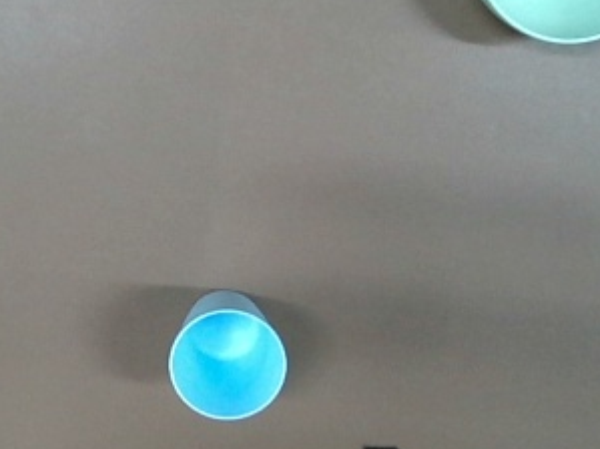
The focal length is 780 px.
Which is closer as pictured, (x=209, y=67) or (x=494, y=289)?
(x=209, y=67)

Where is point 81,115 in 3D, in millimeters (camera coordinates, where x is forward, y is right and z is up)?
(549, -159, 80)

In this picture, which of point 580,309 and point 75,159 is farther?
point 580,309

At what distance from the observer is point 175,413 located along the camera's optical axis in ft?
1.99

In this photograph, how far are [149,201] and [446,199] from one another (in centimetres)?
22.2

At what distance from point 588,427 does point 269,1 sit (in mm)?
418

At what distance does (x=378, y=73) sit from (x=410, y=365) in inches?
8.94

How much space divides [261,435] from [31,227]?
0.24m

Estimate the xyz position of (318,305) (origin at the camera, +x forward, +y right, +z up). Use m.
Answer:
(0.606, 0.012, -0.062)

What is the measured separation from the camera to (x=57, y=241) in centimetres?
56.5

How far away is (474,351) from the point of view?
633 mm

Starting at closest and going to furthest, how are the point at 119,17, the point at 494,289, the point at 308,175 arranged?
the point at 119,17
the point at 308,175
the point at 494,289

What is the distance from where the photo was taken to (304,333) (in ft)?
2.00

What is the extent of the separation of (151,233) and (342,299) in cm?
15.4

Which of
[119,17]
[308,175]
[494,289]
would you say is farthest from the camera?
[494,289]

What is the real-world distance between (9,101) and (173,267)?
0.569ft

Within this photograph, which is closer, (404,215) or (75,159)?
(75,159)

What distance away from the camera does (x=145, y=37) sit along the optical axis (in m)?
0.55

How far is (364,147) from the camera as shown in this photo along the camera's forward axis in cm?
58.7

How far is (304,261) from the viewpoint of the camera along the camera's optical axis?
1.960 ft

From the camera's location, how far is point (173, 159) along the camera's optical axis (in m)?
0.57

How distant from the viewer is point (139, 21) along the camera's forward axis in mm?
543

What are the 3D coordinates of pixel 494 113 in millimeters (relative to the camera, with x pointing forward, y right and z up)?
(597, 141, 83)
